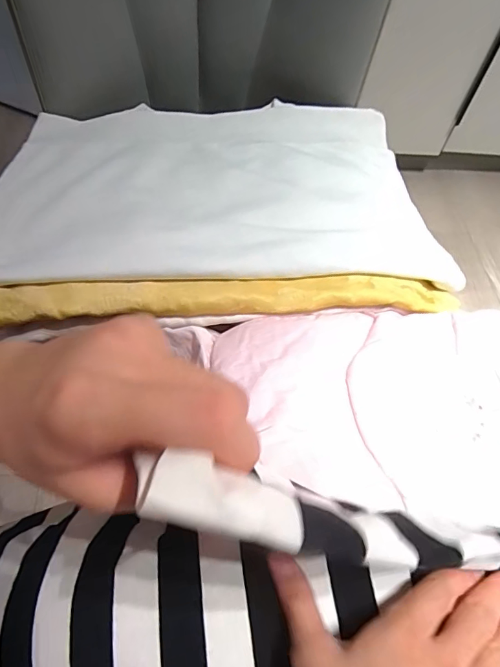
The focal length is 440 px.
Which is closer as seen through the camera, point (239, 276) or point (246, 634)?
point (246, 634)

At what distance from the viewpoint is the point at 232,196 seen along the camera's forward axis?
0.478 meters

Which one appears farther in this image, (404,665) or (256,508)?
(404,665)

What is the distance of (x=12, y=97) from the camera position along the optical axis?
1440 millimetres

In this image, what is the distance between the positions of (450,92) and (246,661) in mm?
1292

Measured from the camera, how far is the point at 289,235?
0.458 meters

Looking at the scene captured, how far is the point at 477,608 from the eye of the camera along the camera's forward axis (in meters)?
0.278

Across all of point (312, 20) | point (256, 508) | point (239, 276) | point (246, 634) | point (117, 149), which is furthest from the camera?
point (312, 20)

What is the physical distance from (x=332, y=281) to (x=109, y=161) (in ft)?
0.954

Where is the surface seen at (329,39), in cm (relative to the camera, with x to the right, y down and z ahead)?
(16.5, -61.9, 93.7)

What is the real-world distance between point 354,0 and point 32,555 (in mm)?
1041

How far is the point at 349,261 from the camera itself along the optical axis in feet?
1.506

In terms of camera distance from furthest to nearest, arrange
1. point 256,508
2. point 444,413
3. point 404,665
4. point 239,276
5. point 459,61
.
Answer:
point 459,61, point 239,276, point 444,413, point 404,665, point 256,508

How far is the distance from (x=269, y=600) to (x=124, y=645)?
92 mm

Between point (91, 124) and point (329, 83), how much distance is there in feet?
2.307

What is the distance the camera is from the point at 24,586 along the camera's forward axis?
29.0 centimetres

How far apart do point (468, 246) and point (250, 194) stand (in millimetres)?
920

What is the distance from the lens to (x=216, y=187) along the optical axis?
484 millimetres

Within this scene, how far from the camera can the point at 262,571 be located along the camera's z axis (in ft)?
0.949

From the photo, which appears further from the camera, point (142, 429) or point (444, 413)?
point (444, 413)

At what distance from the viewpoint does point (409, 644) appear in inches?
9.47

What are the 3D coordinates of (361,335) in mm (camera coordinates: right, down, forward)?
(102, 1, 415)

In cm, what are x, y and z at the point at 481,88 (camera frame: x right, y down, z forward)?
(57.7, -61.6, 115.1)
